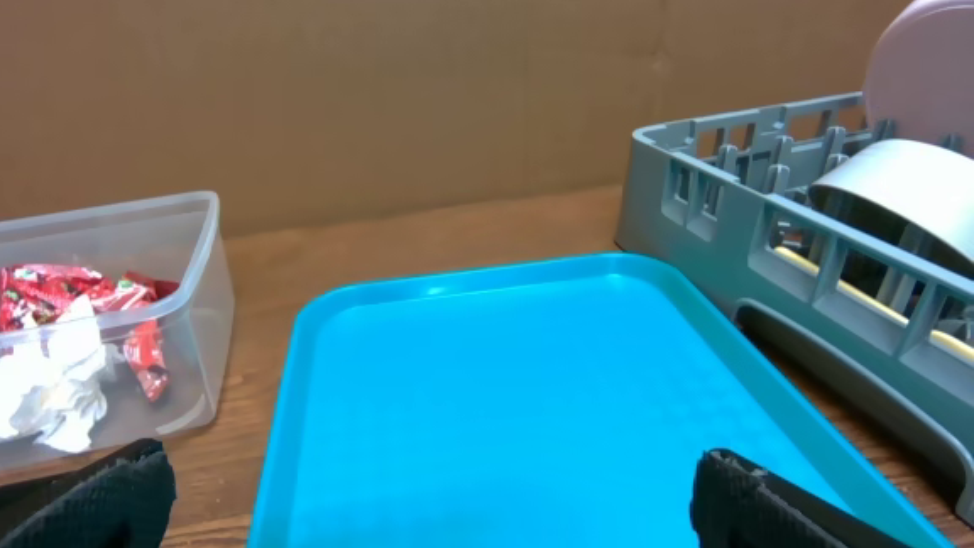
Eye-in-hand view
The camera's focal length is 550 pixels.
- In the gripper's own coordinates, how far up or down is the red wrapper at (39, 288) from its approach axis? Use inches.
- 4.7 in down
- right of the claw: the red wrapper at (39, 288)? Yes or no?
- no
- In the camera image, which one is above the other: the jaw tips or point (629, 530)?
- the jaw tips
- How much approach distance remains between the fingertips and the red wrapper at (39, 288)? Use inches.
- about 11.6 in
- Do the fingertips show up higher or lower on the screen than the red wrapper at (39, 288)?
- lower
